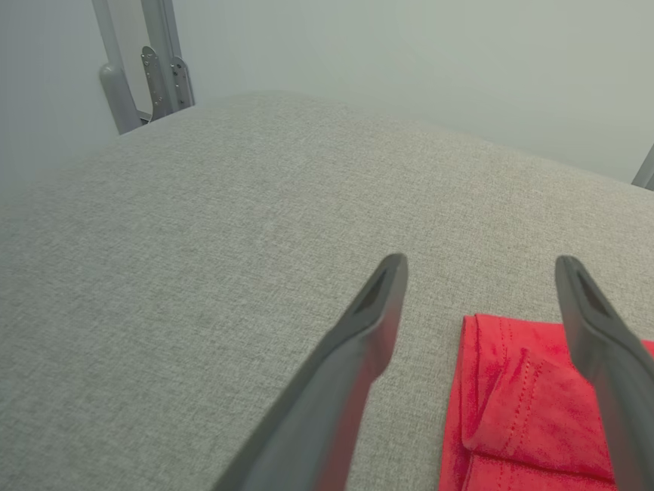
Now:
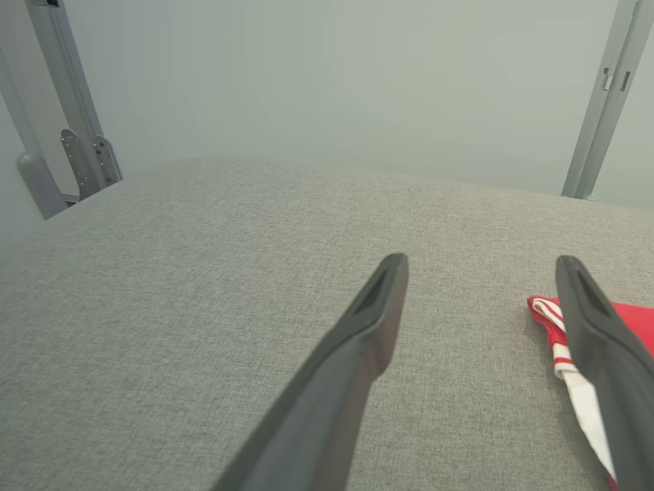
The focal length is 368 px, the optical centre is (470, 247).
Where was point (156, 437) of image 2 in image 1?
[231, 382]
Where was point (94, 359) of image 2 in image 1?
[170, 287]
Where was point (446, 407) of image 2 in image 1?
hidden
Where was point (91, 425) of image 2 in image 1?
[163, 358]
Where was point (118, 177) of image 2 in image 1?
[191, 102]
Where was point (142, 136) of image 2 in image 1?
[217, 63]
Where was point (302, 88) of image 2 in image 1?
[382, 34]
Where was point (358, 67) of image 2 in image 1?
[443, 18]
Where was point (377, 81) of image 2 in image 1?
[460, 36]
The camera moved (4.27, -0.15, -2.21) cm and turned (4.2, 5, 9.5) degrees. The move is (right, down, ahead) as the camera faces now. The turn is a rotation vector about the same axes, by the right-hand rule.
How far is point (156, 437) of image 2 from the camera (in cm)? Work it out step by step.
Same point in image 1: (231, 382)
Lens distortion: too large to triangulate
Depth by eye: about 17.0 cm
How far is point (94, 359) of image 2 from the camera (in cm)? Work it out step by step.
Same point in image 1: (170, 287)
Lens distortion: too large to triangulate
Depth by eye: about 19.5 cm
